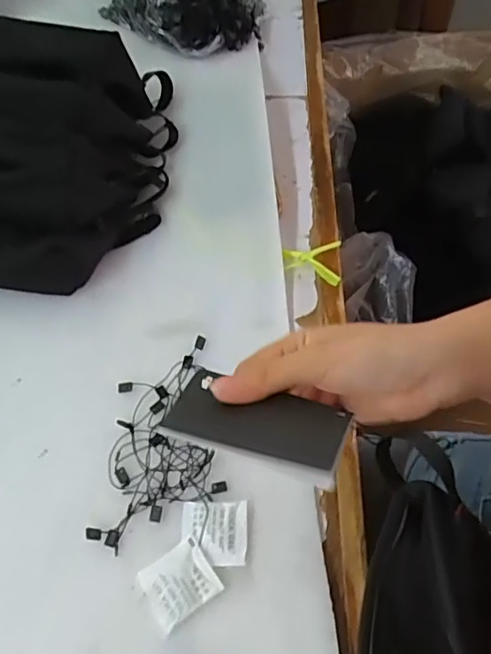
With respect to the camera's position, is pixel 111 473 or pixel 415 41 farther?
pixel 415 41

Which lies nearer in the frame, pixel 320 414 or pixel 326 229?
pixel 320 414

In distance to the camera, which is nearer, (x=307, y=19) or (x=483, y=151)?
(x=307, y=19)

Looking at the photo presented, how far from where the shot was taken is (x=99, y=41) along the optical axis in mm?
459

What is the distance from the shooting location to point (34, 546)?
37.4cm

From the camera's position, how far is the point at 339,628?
339mm

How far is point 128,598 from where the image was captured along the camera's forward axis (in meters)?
0.356

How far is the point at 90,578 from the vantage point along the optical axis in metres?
0.363

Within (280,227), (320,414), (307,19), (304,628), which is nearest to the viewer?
(320,414)

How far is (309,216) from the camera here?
495mm

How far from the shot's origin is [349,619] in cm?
34.6

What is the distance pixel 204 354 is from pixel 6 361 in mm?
150

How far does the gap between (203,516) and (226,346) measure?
12.8cm

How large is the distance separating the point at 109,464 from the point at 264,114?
358 mm

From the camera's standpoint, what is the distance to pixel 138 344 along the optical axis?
1.438 ft

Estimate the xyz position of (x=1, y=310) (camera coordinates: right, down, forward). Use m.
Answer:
(-0.192, -0.013, 0.450)

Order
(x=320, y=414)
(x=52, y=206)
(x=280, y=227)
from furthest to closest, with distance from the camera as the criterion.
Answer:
(x=280, y=227), (x=52, y=206), (x=320, y=414)

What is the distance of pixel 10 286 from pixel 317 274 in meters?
0.248

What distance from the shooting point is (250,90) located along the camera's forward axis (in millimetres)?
551

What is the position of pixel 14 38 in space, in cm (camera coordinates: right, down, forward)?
(-19.0, -23.9, 46.5)

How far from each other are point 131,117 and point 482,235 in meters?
0.635

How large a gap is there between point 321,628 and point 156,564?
11.0 cm

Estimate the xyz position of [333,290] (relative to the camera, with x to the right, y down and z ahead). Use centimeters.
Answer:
(7.3, -3.1, 45.9)
